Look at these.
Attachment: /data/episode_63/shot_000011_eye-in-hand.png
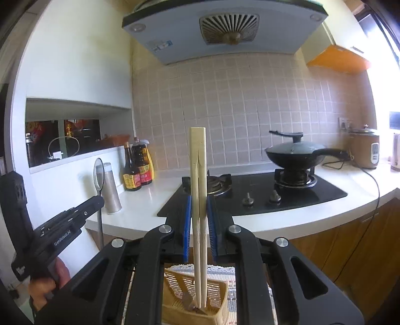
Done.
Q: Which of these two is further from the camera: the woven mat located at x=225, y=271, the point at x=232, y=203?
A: the point at x=232, y=203
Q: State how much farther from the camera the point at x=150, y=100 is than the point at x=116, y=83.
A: 0.172m
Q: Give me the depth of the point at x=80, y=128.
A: 1.954m
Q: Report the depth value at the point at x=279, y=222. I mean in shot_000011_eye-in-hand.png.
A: 0.369m
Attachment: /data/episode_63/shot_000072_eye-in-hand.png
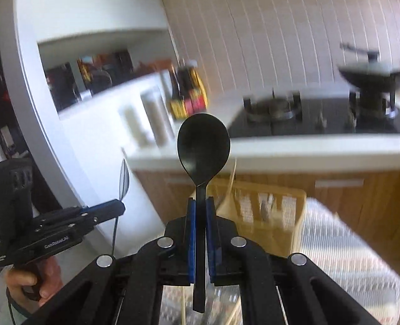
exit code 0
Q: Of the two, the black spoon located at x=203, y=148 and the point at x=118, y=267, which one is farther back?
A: the black spoon located at x=203, y=148
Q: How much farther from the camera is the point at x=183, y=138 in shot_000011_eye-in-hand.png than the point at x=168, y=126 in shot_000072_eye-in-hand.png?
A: 0.299m
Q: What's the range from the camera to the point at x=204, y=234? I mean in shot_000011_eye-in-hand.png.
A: 0.109m
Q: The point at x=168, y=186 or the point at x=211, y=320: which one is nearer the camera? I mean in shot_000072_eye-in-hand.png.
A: the point at x=211, y=320
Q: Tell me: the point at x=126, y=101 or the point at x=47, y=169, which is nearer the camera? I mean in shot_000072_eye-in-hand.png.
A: the point at x=47, y=169
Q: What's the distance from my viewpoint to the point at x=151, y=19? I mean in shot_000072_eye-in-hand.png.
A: 0.776m
